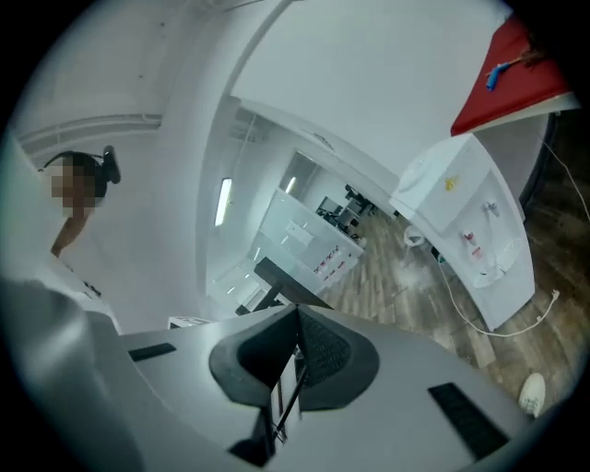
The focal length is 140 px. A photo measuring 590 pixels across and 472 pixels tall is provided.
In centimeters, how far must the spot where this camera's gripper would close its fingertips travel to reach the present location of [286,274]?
123.7

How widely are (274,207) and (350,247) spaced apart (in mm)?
1926

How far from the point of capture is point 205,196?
1.29m

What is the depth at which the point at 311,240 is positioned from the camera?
3.09 m

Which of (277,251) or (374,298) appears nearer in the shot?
(374,298)

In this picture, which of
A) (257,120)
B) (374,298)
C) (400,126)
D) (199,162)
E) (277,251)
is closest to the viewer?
(400,126)

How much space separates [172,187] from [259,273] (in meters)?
1.34

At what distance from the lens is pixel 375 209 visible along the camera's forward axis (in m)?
3.66

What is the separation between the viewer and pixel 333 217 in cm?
365.2

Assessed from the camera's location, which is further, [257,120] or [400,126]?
[257,120]

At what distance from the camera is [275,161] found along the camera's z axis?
2678 millimetres

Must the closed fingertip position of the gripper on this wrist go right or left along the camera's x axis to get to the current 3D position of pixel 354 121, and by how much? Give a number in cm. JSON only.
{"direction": "right", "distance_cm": 30.3}

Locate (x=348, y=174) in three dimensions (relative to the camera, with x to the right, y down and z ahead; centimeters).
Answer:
(91.2, -110.0, 225.6)

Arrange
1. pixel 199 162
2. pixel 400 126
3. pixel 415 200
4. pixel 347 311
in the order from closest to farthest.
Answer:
1. pixel 415 200
2. pixel 400 126
3. pixel 199 162
4. pixel 347 311

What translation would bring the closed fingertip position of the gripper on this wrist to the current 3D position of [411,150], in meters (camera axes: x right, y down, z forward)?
(0.571, -0.476, 0.393)

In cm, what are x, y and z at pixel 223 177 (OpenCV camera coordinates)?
(-139.7, -114.0, 237.1)

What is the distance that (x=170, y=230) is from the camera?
148.9 centimetres

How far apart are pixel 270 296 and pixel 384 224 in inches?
100.06

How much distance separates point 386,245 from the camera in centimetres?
197.1

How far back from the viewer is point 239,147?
2.26 meters

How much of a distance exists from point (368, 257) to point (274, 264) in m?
1.86

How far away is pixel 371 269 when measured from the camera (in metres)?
1.97

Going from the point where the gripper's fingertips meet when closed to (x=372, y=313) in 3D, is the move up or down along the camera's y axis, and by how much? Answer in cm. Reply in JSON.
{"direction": "down", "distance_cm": 78.3}

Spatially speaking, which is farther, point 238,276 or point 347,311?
point 238,276

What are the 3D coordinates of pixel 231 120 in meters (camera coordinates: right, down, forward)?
(-0.567, -1.025, 0.944)

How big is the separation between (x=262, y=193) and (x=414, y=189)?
3056 millimetres

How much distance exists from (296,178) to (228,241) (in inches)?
101.21
